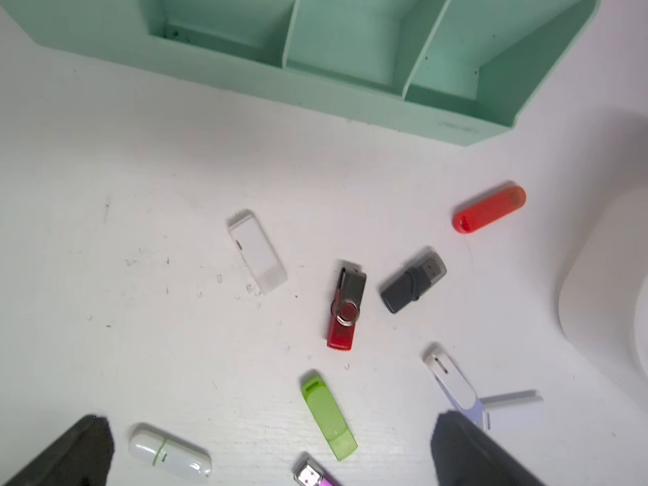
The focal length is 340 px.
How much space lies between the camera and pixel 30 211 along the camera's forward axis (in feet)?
0.65

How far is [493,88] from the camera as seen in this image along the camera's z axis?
0.896ft

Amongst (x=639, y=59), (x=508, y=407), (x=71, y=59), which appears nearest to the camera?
(x=71, y=59)

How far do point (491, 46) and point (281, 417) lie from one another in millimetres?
292

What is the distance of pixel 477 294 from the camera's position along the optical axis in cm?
29.3

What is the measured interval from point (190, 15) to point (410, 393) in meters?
0.29

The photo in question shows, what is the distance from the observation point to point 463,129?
0.846 ft

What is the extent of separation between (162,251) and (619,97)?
0.40 meters

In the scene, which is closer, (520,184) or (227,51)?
(227,51)

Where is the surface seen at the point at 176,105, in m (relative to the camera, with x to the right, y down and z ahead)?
(-0.103, -0.089, 0.223)

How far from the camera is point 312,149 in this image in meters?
0.25

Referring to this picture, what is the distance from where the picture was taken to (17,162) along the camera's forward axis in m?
0.20

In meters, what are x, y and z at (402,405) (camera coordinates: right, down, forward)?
(0.058, 0.116, 0.275)

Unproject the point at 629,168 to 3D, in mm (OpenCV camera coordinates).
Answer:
(263, -62, 338)

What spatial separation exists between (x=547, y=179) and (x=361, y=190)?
0.537ft

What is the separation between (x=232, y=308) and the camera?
0.24m

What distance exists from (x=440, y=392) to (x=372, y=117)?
0.20 metres

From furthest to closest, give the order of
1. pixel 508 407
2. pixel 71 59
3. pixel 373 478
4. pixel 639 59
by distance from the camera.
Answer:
pixel 639 59 → pixel 508 407 → pixel 373 478 → pixel 71 59

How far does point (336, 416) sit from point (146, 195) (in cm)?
19.7

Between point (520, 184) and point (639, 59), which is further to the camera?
point (639, 59)

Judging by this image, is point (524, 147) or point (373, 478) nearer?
point (373, 478)

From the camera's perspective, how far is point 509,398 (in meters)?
0.30

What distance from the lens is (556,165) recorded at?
31.5 centimetres
